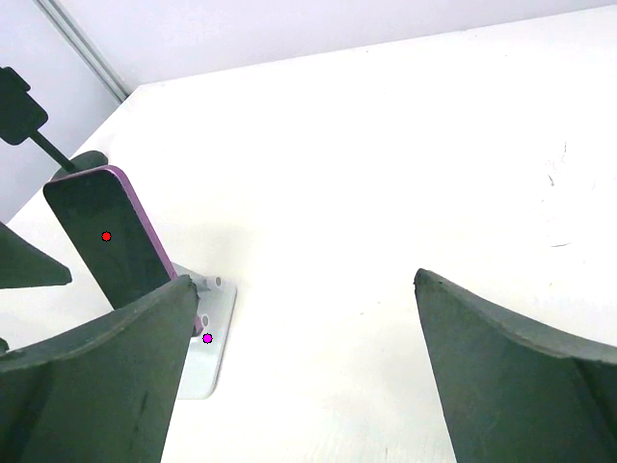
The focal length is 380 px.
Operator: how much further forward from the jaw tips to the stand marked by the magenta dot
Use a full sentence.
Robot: Ignoring sideways offset, the stand marked by the magenta dot is ahead of the fingertips along the gripper's pointing direction by 2.6 inches.
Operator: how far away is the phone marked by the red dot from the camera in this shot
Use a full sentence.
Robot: From the lens, the phone marked by the red dot is about 10.8 inches away.
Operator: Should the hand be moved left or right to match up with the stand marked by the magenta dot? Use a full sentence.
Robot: From the hand's current position, the stand marked by the magenta dot is to the left.
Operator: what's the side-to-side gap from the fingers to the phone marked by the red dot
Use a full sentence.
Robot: The off-center distance of the phone marked by the red dot from the gripper centerline is 5.8 inches left.
